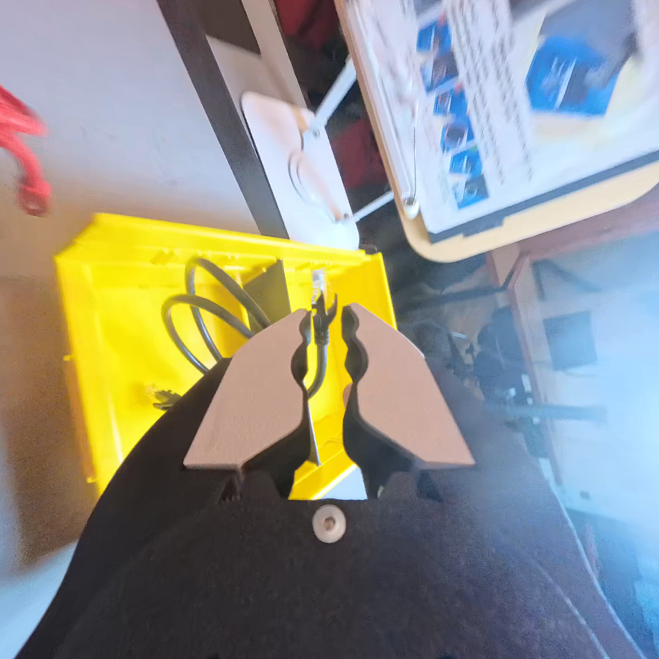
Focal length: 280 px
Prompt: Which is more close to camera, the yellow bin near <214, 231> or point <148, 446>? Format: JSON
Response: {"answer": "point <148, 446>"}

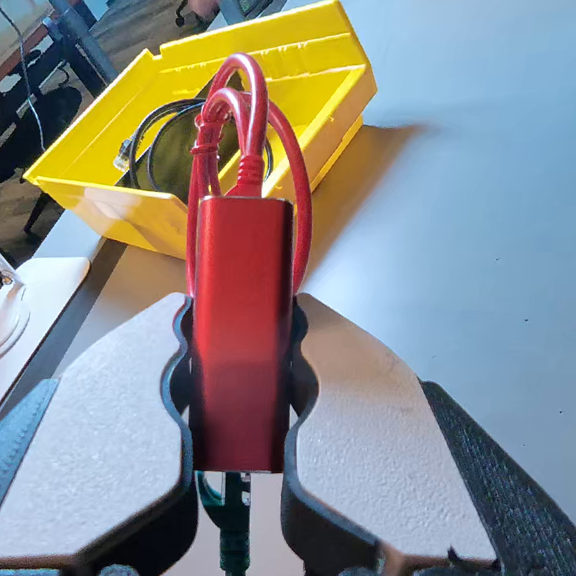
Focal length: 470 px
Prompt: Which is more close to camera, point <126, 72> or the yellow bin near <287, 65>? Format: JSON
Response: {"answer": "yellow bin near <287, 65>"}

